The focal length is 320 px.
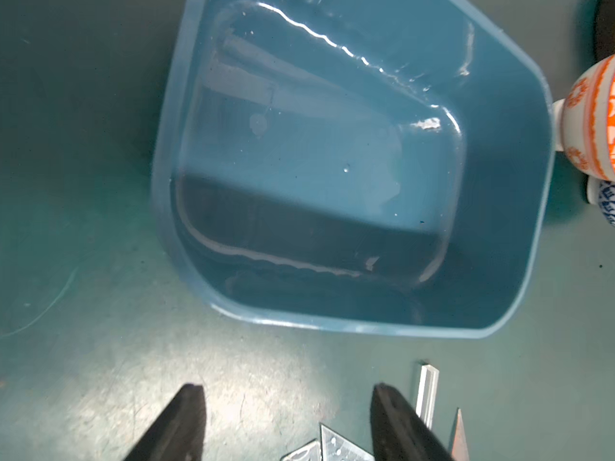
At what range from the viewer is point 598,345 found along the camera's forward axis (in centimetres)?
46.3

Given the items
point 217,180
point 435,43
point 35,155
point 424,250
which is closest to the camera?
point 35,155

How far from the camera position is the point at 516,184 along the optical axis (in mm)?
236

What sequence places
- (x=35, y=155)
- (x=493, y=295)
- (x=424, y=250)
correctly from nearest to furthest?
(x=35, y=155), (x=493, y=295), (x=424, y=250)

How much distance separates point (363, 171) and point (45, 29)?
185mm

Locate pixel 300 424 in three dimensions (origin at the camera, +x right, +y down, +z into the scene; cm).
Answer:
(-0.6, 12.6, 22.6)

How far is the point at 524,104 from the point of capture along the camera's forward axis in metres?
0.227

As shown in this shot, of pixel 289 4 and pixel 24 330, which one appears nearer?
pixel 24 330

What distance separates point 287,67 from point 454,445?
1.134 feet

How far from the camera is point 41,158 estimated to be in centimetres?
13.8

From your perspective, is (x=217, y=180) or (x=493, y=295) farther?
(x=493, y=295)

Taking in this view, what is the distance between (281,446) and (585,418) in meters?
0.478

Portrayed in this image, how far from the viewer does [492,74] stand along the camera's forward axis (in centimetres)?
22.0

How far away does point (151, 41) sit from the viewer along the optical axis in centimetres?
15.5

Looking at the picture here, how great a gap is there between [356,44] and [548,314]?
1.185 feet

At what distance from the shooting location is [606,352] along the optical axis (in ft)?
1.574

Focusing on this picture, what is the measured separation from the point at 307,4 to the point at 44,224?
0.174 m

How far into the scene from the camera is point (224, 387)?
195 mm

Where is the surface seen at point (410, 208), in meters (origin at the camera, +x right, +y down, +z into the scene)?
(0.078, -0.016, 0.254)

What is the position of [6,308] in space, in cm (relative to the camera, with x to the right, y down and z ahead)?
(-13.6, 3.3, 13.8)

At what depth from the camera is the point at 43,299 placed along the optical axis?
144 mm

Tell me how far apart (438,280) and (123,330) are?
0.222 metres

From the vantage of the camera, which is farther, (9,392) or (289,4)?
(289,4)
